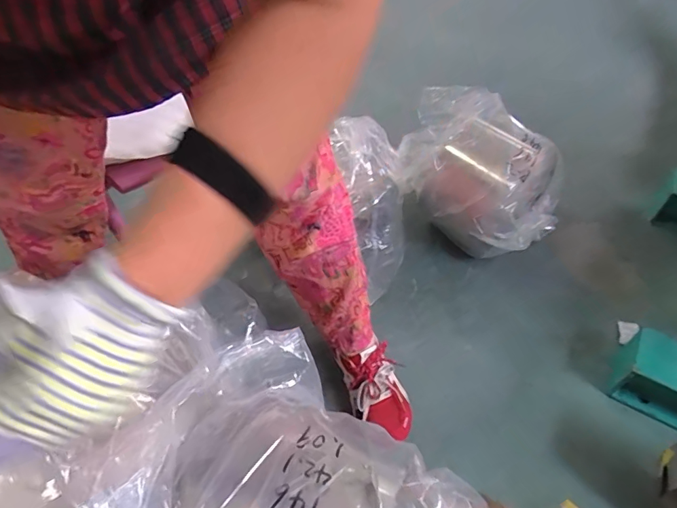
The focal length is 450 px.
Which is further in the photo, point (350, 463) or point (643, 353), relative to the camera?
point (643, 353)

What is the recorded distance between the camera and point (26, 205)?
66.3 cm

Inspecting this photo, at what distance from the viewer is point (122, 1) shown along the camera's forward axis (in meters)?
0.372

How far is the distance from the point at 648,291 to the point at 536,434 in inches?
16.06

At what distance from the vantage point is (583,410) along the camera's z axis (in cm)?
78.7

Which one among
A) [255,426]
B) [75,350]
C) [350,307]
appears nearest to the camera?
[75,350]

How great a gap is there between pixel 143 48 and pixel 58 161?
0.284 m

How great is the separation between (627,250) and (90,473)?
1.036 meters

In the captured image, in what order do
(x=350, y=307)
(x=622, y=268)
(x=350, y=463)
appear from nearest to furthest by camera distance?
(x=350, y=463)
(x=350, y=307)
(x=622, y=268)

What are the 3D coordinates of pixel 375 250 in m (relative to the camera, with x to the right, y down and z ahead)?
(0.072, -0.006, 0.863)

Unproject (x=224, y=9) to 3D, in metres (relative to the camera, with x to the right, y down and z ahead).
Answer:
(-0.101, -0.219, 0.404)

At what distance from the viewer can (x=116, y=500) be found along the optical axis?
0.331m

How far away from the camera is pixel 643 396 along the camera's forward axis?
2.556ft

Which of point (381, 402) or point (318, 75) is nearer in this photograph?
point (318, 75)

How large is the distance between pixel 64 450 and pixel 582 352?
2.748ft

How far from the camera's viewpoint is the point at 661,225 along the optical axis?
0.998 m

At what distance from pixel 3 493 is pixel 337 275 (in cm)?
42.2

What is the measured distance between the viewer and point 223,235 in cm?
25.7

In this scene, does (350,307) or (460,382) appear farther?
(460,382)

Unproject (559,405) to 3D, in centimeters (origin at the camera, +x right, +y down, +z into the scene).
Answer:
(39.9, 27.4, 79.6)

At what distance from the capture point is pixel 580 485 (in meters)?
0.709

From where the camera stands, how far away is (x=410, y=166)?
3.214 feet

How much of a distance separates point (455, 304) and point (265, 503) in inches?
25.65
